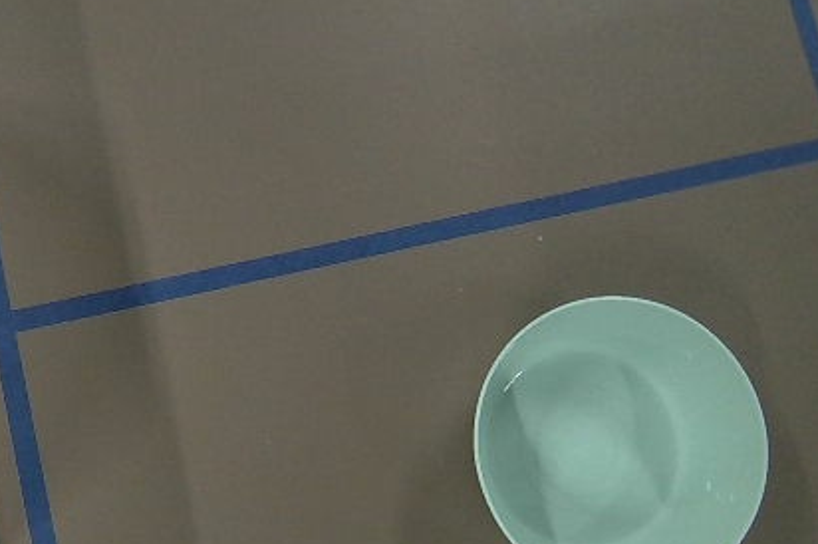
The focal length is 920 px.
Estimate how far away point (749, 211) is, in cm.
42.7
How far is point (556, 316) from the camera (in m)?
0.38
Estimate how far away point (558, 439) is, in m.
0.41
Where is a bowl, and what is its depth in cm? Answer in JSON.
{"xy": [618, 417], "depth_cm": 40.8}
